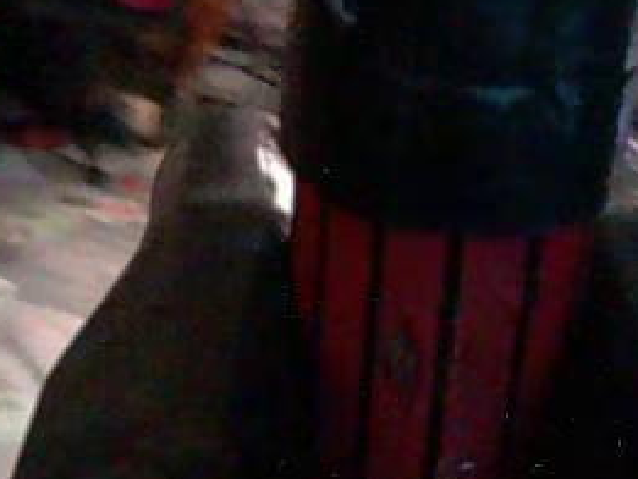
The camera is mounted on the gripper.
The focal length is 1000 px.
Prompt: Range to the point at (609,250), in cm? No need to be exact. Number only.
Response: 7

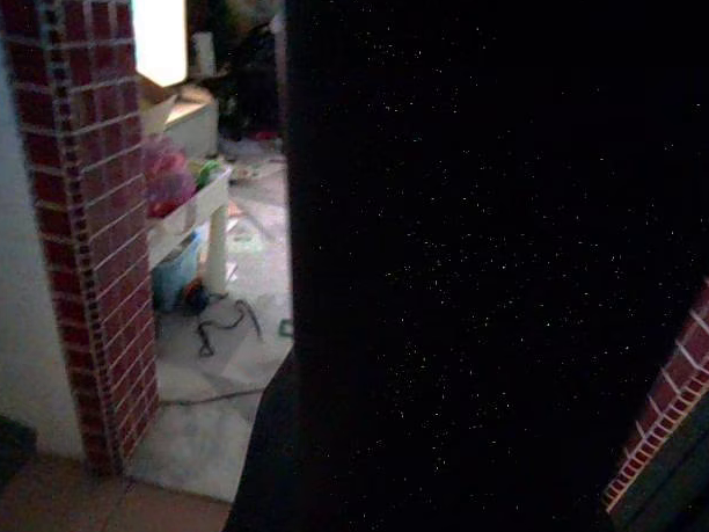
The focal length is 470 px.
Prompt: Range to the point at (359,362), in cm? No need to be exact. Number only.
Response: 7

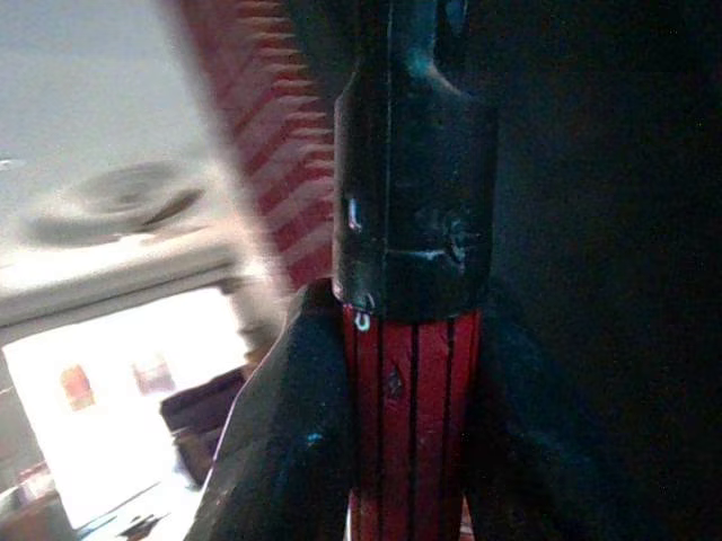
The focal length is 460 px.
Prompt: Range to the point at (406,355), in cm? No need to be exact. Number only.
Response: 6

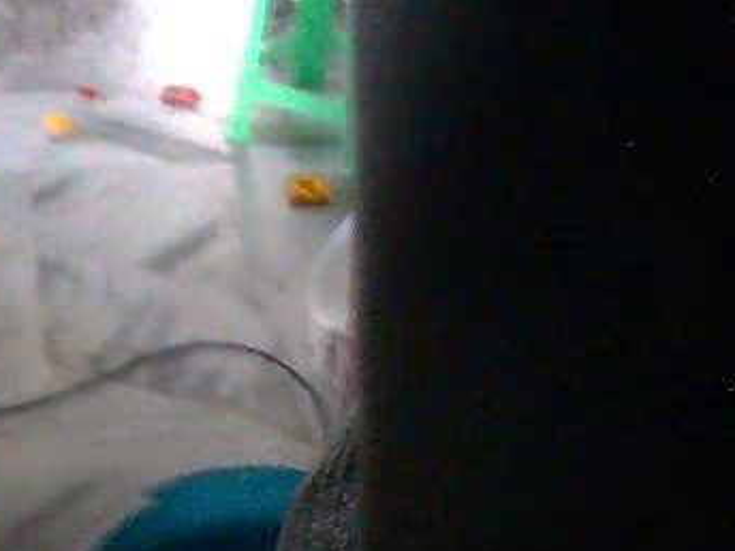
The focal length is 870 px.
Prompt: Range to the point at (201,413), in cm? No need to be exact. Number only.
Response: 109

